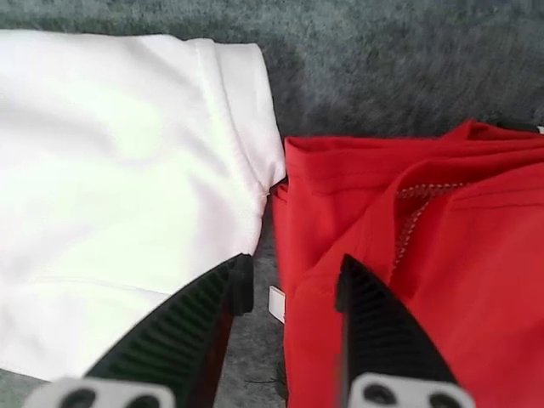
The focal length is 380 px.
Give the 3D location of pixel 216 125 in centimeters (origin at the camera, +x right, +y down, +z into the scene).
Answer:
(-2.9, -3.5, 17.1)

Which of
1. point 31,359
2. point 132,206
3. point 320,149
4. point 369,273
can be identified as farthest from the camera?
point 31,359

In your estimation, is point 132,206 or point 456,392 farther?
point 132,206

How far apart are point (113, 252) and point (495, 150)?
17.8 cm

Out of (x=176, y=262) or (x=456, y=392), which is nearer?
(x=456, y=392)

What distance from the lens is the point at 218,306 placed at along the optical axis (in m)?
0.102

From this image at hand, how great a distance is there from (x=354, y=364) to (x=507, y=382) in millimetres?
148

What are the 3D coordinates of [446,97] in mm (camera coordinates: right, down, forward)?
(76, -49, 177)

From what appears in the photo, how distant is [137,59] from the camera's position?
0.536 ft

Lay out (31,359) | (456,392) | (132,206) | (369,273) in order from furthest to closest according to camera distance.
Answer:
(31,359)
(132,206)
(369,273)
(456,392)

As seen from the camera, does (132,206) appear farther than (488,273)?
Yes

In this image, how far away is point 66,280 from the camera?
0.202 m

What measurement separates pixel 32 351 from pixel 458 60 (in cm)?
27.2

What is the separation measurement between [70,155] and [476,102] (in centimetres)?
18.7

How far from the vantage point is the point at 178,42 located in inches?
6.46

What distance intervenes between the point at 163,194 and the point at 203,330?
0.103m

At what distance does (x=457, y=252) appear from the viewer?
160 millimetres

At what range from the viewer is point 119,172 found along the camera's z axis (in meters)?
0.179

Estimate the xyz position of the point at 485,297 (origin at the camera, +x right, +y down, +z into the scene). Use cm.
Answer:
(9.0, 4.1, 16.9)

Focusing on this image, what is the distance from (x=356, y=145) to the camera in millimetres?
151

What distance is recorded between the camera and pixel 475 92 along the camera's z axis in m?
0.176

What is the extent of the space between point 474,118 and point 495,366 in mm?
119

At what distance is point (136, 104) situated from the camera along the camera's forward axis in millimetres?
167
